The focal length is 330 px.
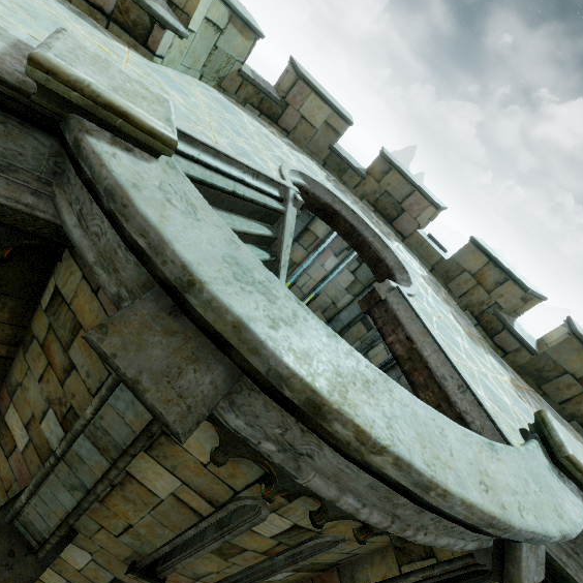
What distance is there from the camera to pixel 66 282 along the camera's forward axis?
324cm

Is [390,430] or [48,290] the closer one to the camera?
[390,430]

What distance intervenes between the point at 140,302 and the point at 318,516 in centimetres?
254

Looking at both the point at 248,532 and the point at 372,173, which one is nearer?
the point at 248,532

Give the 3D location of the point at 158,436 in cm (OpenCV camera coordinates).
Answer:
(-126, 138, 305)

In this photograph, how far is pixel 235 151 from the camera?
4.92 meters

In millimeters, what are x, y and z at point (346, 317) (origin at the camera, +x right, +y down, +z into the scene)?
(1873, 916, 11357)

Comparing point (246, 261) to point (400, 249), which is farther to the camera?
point (400, 249)

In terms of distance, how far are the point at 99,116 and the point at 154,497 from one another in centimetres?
364

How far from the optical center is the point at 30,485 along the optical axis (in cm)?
350

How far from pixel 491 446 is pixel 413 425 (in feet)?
4.41

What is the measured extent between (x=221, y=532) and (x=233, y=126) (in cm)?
610

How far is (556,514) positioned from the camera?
10.2 feet

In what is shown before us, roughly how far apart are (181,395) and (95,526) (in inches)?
139

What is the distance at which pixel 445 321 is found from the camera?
6423 millimetres

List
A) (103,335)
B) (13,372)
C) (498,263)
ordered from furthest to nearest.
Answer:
1. (498,263)
2. (13,372)
3. (103,335)

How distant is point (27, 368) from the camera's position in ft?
12.7

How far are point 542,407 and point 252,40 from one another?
9.71 m

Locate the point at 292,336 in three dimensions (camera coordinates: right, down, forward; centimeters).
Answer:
(0, 30, 218)

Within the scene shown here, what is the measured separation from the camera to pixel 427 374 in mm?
4616

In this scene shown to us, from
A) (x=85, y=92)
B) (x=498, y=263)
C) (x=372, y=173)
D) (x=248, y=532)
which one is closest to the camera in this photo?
(x=85, y=92)

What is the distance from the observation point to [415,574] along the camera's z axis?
150 inches

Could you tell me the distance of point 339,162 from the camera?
10222 millimetres
